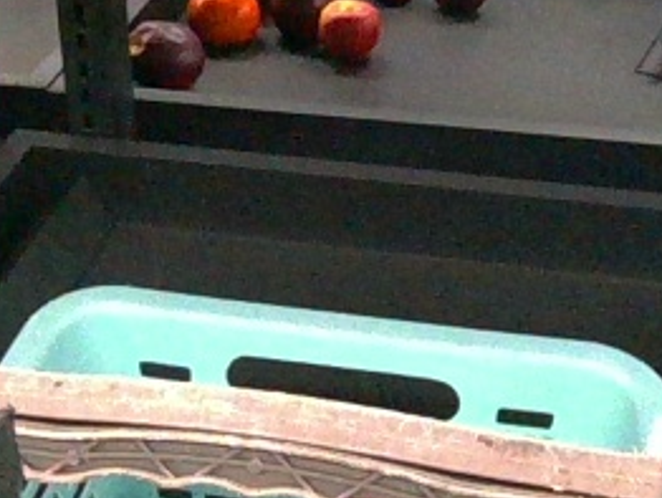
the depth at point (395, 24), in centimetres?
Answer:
It's roughly 132.5 centimetres from the lens.
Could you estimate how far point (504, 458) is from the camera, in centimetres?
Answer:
About 24.3 centimetres from the camera.
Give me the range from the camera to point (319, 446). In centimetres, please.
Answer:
That's 24.9 centimetres.
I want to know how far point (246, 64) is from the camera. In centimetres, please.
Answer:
120.4 centimetres, roughly.
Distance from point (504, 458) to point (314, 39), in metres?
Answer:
I get 1.043 metres.
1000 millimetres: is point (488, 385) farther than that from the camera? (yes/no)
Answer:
No
